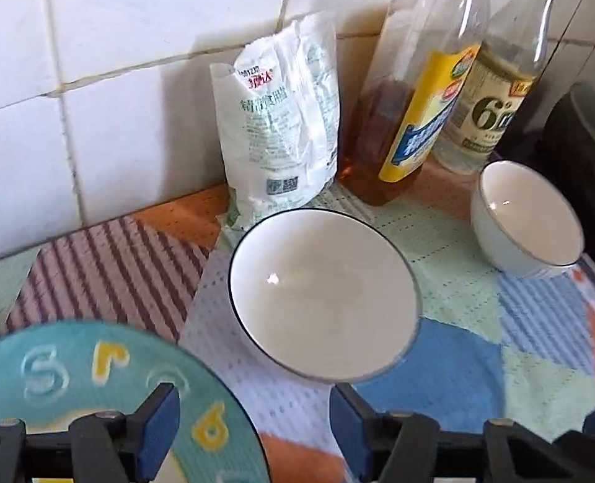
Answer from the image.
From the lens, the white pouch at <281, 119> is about 0.29 m away.
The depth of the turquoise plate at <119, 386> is 0.24 m.
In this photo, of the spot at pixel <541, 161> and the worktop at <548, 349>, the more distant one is the spot at pixel <541, 161>.
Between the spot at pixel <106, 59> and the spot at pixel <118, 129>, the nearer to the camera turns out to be the spot at pixel <106, 59>.
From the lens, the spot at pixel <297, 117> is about 0.30 m away.
